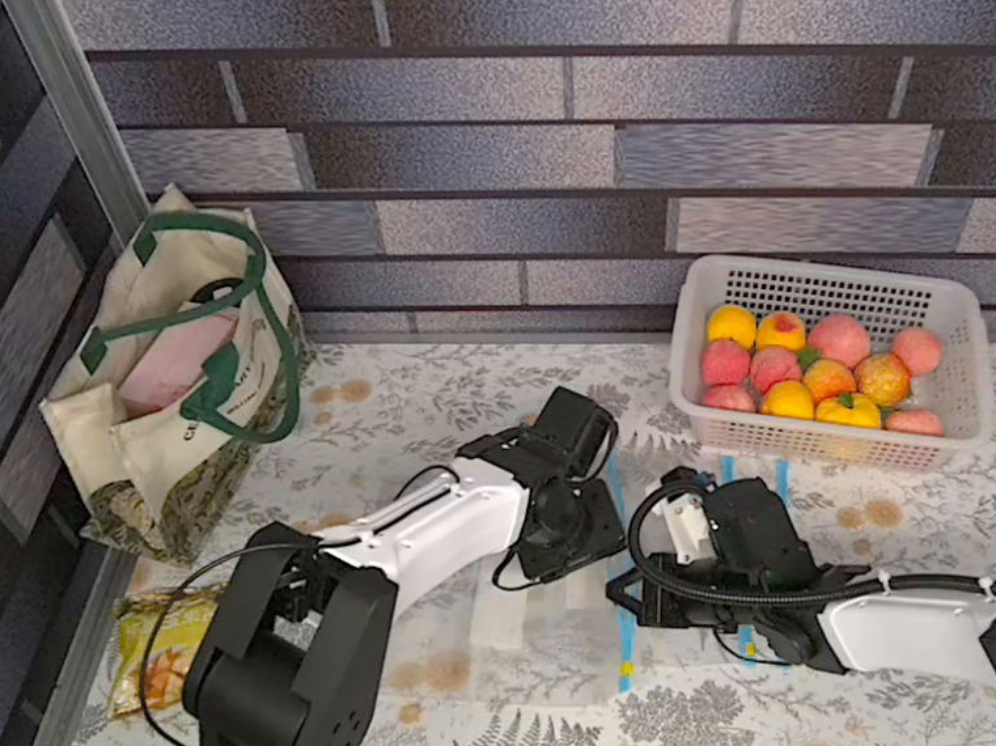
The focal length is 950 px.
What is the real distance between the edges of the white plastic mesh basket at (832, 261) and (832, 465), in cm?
27.2
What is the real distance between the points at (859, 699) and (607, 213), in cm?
61.4
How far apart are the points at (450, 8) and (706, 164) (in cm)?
32.5
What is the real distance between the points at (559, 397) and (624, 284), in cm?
45.3
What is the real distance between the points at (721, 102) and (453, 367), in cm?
45.9
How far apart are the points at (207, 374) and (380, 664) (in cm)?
48.0
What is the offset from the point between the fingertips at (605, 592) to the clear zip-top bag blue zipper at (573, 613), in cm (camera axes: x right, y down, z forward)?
-3.2, 2.9, 4.4
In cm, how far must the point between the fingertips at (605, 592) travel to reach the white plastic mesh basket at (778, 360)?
37.3
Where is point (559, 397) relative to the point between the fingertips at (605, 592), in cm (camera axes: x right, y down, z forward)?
-4.0, -18.8, -13.2
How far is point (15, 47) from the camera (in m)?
0.918
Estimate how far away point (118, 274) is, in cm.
99.0
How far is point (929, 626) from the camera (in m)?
0.604
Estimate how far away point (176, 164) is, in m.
1.072
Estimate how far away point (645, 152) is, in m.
1.070
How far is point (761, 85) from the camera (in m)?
1.015
